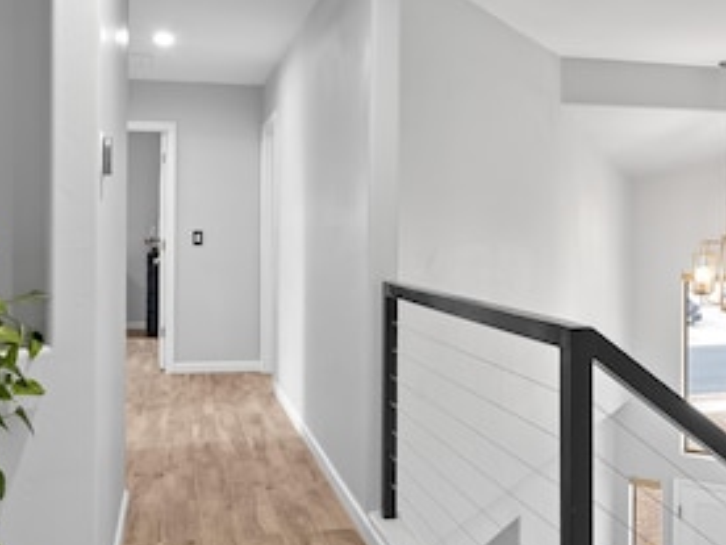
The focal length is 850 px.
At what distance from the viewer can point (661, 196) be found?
656cm

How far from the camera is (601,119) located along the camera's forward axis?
5.42 metres

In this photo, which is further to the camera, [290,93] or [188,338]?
[188,338]

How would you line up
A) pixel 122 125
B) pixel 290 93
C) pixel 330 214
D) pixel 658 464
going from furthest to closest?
pixel 658 464 > pixel 290 93 > pixel 330 214 > pixel 122 125

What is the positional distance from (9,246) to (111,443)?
3.22 feet

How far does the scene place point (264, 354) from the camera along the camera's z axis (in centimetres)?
667

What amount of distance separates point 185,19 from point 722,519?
4.87m

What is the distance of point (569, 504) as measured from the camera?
69.3 inches

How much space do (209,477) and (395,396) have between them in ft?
4.17

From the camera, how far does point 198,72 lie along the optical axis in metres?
6.30

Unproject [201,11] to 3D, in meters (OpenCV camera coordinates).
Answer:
(-0.90, -1.46, 4.67)

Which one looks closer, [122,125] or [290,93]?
[122,125]

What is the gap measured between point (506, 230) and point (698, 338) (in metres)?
3.10

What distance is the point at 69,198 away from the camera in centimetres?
204

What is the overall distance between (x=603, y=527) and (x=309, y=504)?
3.39 metres

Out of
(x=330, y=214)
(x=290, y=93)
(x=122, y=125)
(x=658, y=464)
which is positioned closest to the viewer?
(x=122, y=125)

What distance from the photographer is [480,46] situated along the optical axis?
13.6ft

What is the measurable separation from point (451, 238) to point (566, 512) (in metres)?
2.22

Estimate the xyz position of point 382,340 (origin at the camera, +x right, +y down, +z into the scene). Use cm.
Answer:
(7, 24, 313)

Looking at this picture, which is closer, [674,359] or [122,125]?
[122,125]

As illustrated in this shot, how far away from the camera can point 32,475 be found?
197 cm

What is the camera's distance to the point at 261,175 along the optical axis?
22.0 ft

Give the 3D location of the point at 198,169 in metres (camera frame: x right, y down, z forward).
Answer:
(-1.30, -0.82, 6.70)
